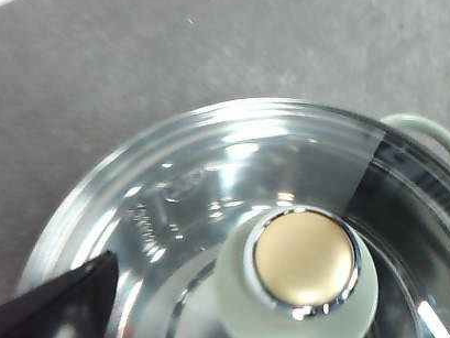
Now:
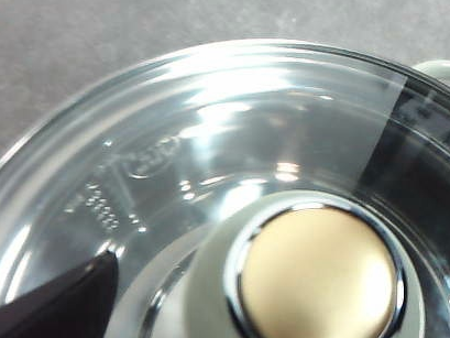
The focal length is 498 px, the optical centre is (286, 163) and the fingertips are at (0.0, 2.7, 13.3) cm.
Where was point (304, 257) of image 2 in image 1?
[295, 241]
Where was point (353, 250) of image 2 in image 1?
[327, 238]
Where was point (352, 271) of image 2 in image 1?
[326, 251]
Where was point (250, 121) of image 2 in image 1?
[258, 159]
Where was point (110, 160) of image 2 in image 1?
[155, 185]
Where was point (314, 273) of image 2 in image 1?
[301, 251]
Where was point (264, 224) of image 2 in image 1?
[271, 219]
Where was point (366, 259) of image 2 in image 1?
[335, 244]
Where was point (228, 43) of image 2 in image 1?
[243, 101]
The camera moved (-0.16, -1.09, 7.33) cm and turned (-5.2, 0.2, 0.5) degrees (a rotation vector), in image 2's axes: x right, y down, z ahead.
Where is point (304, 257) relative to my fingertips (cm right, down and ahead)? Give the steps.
In image 1: (295, 241)
Lens distortion: small
Corrected for the turn = (295, 241) rotated by (5.2, -0.2, -0.5) degrees = (294, 195)
Parallax in y = 195 - 257 = -62 px
Pixels from centre = 195 - 163 = 32 px
Depth = (focal length * move down - pixels from centre * move ahead) / parallax = (498 * (-1.09) - 32 * 7.33) / (-62) = (-542.82 - 234.56) / (-62) = -777.38 / (-62) = 12.5 cm
Right of the camera = (x - centre x) * depth / focal length = (304 - 286) * 12.5 / 498 = 0.5 cm
Down from the camera = (y - centre y) * depth / focal length = (257 - 163) * 12.5 / 498 = 2.4 cm
From the fingertips = (right, down, depth) - fingertips = (0.5, 2.4, 12.5) - (0.0, 2.7, 13.3) = (0.5, -0.3, -0.8) cm
Between the fingers? yes
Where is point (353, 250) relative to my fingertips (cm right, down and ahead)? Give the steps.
In image 1: (327, 238)
Lens distortion: small
Corrected for the turn = (327, 238) rotated by (5.2, -0.2, -0.5) degrees = (325, 192)
Parallax in y = 192 - 250 = -58 px
Pixels from centre = 192 - 163 = 29 px
Depth = (focal length * move down - pixels from centre * move ahead) / parallax = (498 * (-1.09) - 29 * 7.33) / (-58) = (-542.82 - 212.57) / (-58) = -755.39 / (-58) = 13.0 cm
Right of the camera = (x - centre x) * depth / focal length = (353 - 286) * 13.0 / 498 = 1.7 cm
Down from the camera = (y - centre y) * depth / focal length = (250 - 163) * 13.0 / 498 = 2.3 cm
From the fingertips = (right, down, depth) - fingertips = (1.7, 2.3, 13.0) - (0.0, 2.7, 13.3) = (1.7, -0.4, -0.3) cm
Between the fingers? yes
